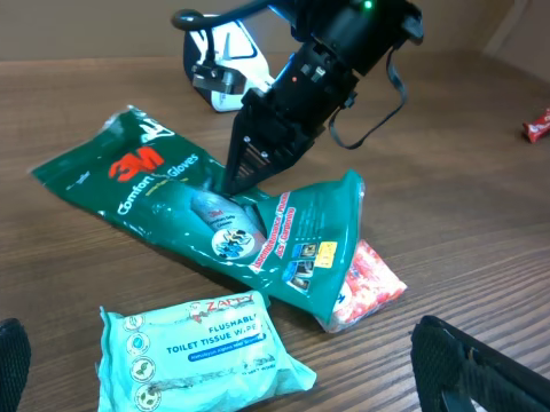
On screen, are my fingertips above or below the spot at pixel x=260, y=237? In the image, the fingertips are below the spot at pixel x=260, y=237.
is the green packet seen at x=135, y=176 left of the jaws Yes
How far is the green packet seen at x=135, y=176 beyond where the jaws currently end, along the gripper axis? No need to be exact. Close to 10 inches.
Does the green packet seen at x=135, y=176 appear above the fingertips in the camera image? Yes.
